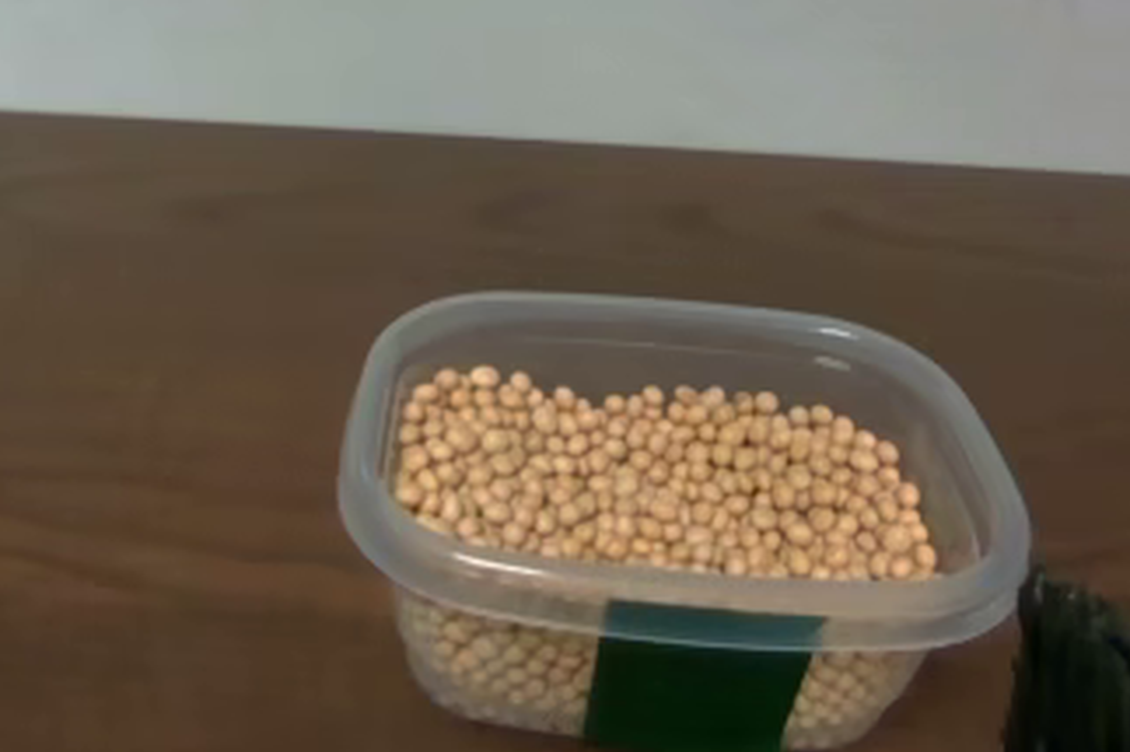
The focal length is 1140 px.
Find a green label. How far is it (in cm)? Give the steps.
Pixel: (690, 704)
Endpoints: (599, 656), (793, 704)
Size in the image = sqrt((793 - 599)^2 + (704 - 656)^2) = 200 px
Physical size: about 4.7 cm
Distance = focal length * physical size / size in the image = 1140 * 4.7 / 200 = 26.8 cm
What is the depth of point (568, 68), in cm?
59.7
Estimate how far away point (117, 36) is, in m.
0.601
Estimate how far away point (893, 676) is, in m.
0.259
